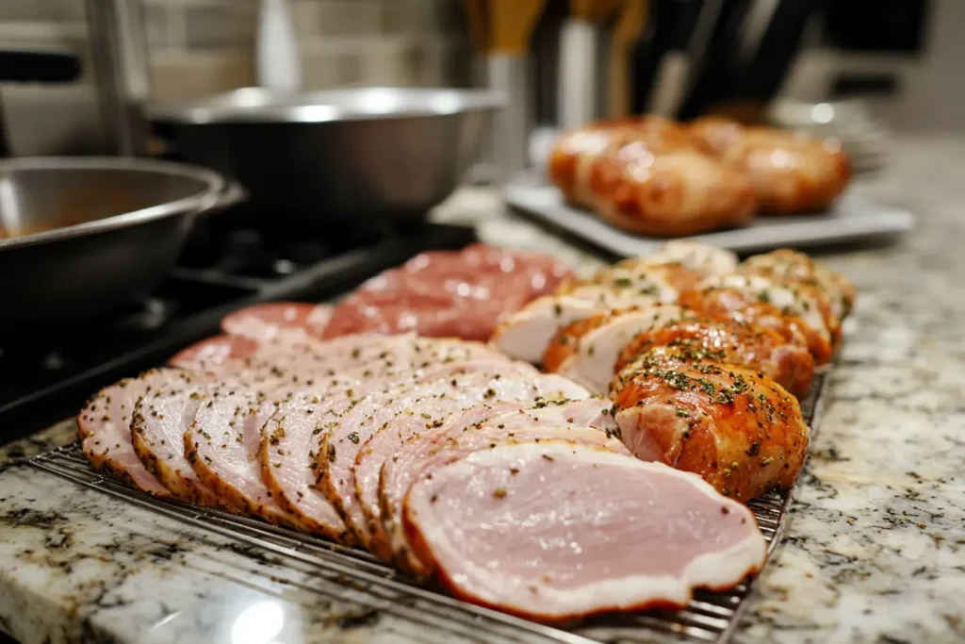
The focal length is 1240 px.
> How far off is the stainless steel pot at pixel (335, 149) from whoever took this picture?
approx. 80.7cm
> Would you say the glazed chicken breast at pixel (649, 179) lies more than 200cm from where the camera is?
no
> How far does the camera sit from the spot at (446, 130)?
approx. 85.2cm
> What's the z-distance of the white serving tray from the camera?
approx. 86.0cm
> Is the spot at (620, 2) more distant from the camera than 270cm?
no
> In terms of distance from the camera, does the spot at (95, 120) exceed the spot at (80, 297)?
yes
> I need the actual distance from the spot at (620, 2) to the white serving tray at pixel (735, 239), not the on-screen one.
approx. 38.6cm
